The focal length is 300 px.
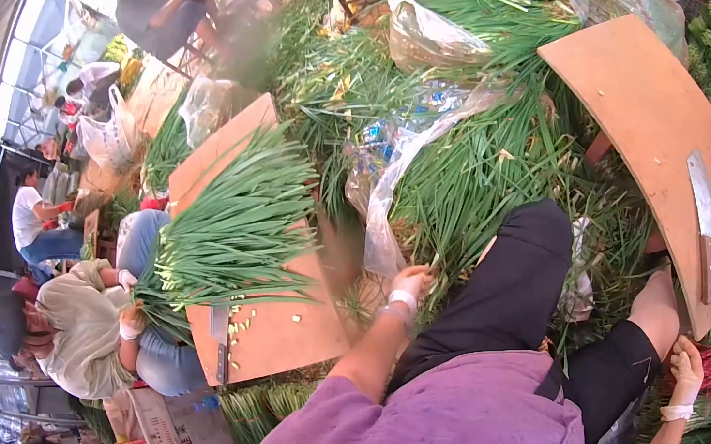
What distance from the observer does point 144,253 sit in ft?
2.882

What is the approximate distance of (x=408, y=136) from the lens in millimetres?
753

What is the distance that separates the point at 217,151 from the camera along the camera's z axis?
725mm

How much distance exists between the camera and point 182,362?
0.687 meters

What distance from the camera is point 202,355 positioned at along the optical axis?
61.9 centimetres

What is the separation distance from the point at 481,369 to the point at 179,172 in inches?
35.29

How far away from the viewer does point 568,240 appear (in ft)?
1.353

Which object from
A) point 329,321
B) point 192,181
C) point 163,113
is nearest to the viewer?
point 329,321

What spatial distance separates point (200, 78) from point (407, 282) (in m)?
1.038

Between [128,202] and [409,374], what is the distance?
2021 mm

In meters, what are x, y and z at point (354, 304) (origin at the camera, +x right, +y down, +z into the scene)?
(-0.004, 0.261, 0.921)

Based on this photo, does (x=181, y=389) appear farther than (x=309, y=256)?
Yes

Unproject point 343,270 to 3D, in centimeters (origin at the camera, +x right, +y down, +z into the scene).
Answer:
(-3.9, 15.0, 92.3)

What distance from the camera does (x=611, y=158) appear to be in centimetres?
54.4

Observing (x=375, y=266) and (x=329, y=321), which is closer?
(x=329, y=321)

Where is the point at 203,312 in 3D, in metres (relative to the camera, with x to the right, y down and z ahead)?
(-0.367, 0.211, 0.621)

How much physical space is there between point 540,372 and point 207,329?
2.225 ft

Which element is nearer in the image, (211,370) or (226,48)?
(211,370)

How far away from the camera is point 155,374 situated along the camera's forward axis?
60.5 centimetres

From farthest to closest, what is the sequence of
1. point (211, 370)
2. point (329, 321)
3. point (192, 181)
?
point (192, 181) > point (211, 370) > point (329, 321)

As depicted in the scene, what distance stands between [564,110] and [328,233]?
0.787 meters

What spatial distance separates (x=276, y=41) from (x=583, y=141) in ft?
4.479

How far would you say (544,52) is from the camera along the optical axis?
0.443 m
